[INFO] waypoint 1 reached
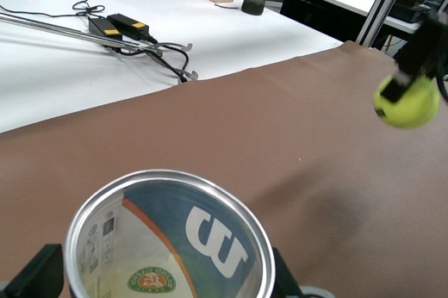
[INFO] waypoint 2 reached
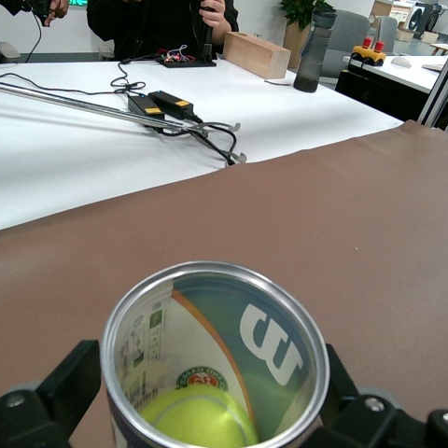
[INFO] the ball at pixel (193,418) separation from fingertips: 26 mm.
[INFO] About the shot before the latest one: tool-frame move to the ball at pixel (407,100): 252 mm right, then 88 mm up, then 202 mm forward.
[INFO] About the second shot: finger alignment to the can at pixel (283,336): 33 mm right, then 17 mm up.
